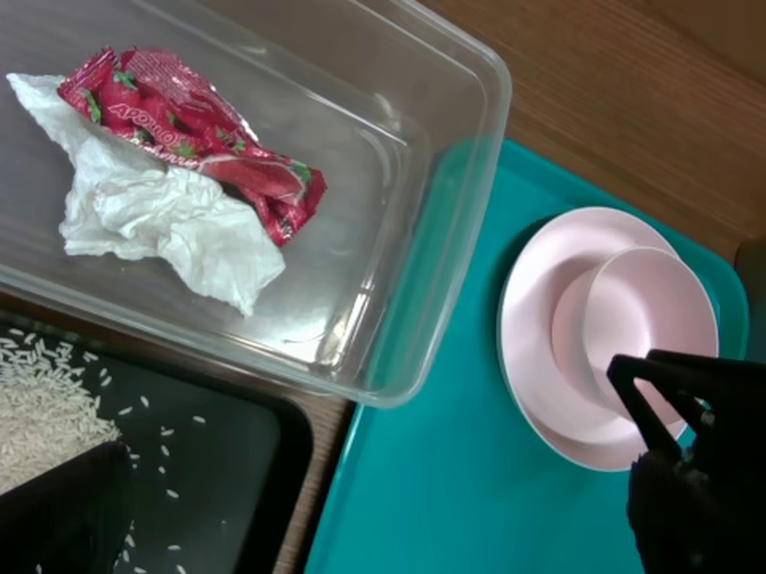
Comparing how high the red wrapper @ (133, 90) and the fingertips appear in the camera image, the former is higher.
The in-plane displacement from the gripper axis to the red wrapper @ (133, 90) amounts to 12 cm to the left and 5 cm up.
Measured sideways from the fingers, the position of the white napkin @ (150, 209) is 12 cm to the left.
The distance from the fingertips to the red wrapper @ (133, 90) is 24 cm.
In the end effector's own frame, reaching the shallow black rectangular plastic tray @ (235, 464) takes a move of 8 cm to the left, 15 cm down and 15 cm forward.
